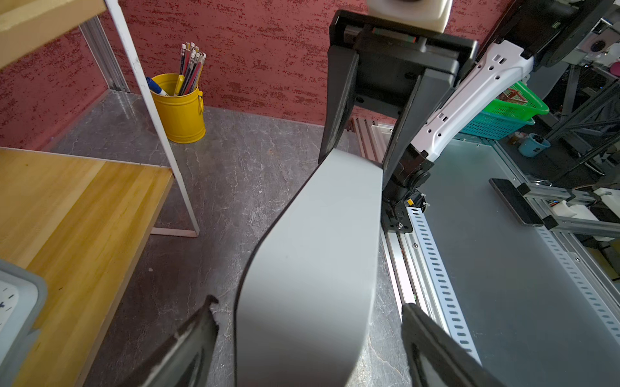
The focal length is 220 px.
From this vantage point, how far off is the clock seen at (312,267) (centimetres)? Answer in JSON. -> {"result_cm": 7.0}
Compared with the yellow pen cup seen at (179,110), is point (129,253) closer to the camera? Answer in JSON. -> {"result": true}
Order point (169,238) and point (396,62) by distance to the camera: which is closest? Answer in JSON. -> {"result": "point (396,62)"}
